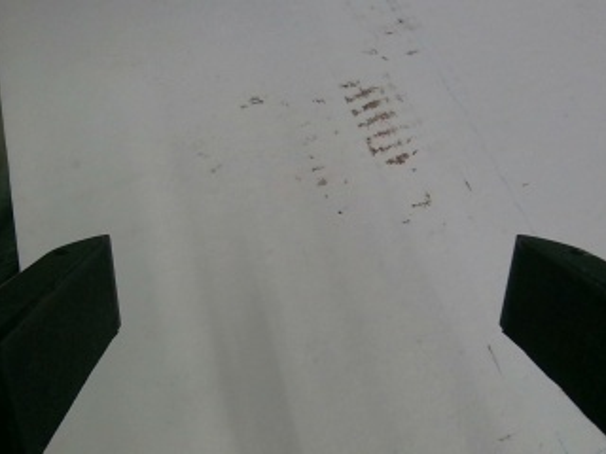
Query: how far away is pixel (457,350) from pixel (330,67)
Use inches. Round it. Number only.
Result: 8
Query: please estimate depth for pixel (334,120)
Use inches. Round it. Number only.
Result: 11
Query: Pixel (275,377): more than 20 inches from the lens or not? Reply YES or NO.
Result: NO
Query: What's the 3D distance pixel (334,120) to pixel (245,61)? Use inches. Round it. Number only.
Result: 3
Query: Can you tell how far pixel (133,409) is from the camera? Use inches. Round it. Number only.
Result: 8
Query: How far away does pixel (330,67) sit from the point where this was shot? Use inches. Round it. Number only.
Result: 12
